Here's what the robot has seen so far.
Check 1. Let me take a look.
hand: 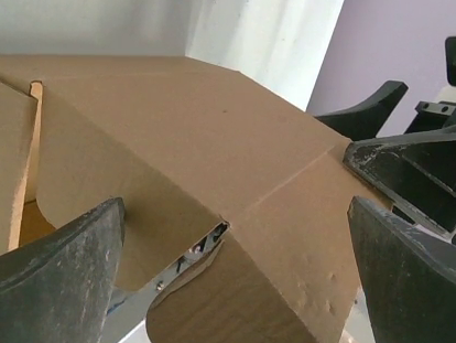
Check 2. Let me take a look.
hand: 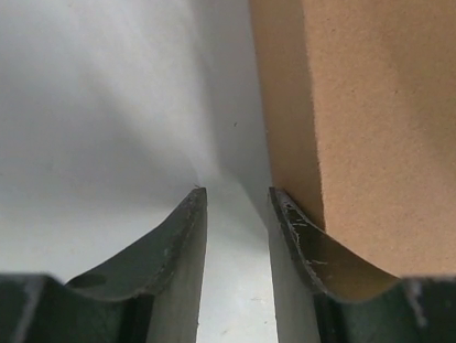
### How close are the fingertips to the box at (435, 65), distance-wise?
3.7 inches.

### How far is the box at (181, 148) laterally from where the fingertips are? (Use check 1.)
Roughly 0.7 inches to the left for the box at (181, 148).

